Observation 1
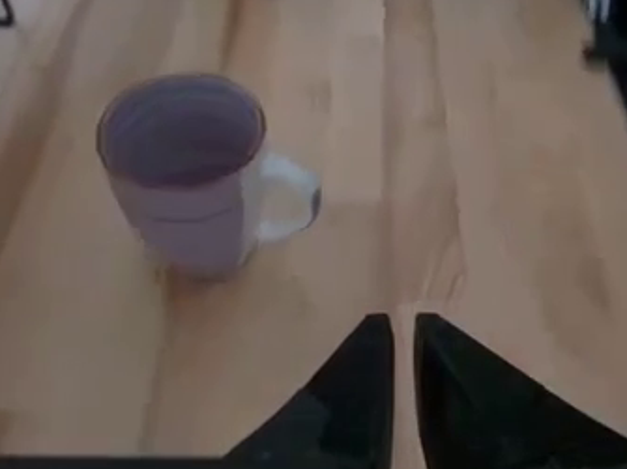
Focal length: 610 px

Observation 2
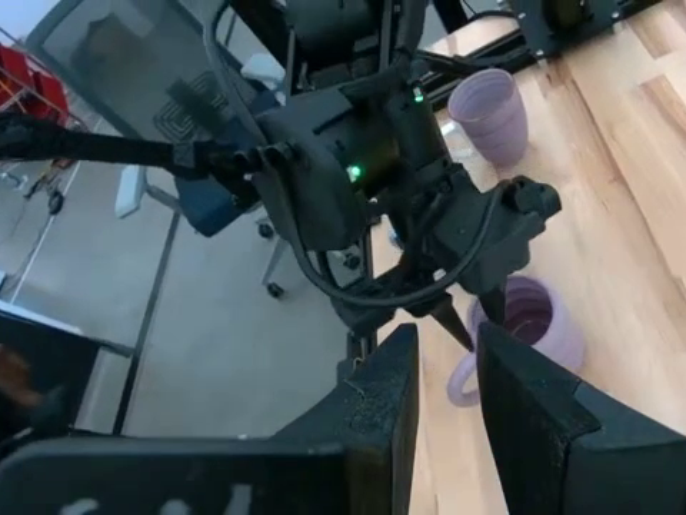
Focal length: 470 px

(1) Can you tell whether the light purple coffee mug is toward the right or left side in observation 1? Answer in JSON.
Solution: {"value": "left"}
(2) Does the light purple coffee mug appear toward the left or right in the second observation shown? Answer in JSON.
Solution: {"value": "right"}
